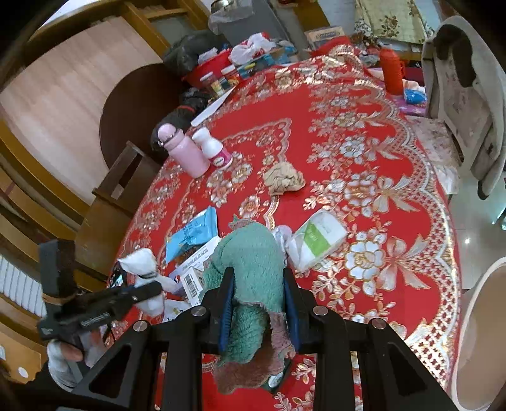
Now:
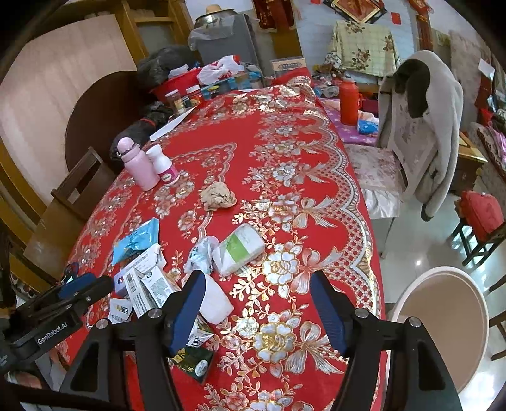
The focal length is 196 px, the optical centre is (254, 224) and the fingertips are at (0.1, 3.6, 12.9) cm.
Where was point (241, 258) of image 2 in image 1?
[321, 251]
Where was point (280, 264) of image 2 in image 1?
[364, 256]
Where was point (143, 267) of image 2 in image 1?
[203, 265]
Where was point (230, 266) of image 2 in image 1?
[309, 261]
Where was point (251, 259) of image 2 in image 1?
[332, 251]
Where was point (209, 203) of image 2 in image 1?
[275, 187]
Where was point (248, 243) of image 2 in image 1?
[329, 233]
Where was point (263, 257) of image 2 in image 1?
[344, 248]
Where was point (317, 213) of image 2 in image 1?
[397, 195]
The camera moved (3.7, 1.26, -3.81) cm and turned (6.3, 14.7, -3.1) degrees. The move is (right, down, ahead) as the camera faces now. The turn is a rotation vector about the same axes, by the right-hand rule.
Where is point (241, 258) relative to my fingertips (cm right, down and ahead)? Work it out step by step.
Same point in image 1: (321, 251)
Lens distortion: too large to triangulate
Depth ~ 26.4 cm
Right of the camera = (x - centre x) * depth / focal length = (241 - 254) * 26.4 / 196 = -1.8 cm
Down from the camera = (y - centre y) * depth / focal length = (258 - 224) * 26.4 / 196 = 4.6 cm
From the fingertips = (right, down, depth) - fingertips = (-1.8, 4.6, 26.4) - (0.1, 3.6, 12.9) = (-1.9, 1.0, 13.5) cm
If I closed now, would that point be between the fingertips? no
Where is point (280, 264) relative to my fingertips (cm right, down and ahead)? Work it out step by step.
Same point in image 1: (364, 256)
Lens distortion: too large to triangulate
Depth ~ 26.3 cm
Right of the camera = (x - centre x) * depth / focal length = (280 - 254) * 26.3 / 196 = 3.5 cm
Down from the camera = (y - centre y) * depth / focal length = (264 - 224) * 26.3 / 196 = 5.4 cm
From the fingertips = (right, down, depth) - fingertips = (3.5, 5.4, 26.3) - (0.1, 3.6, 12.9) = (3.4, 1.8, 13.4) cm
If I closed now, would that point be between the fingertips? no
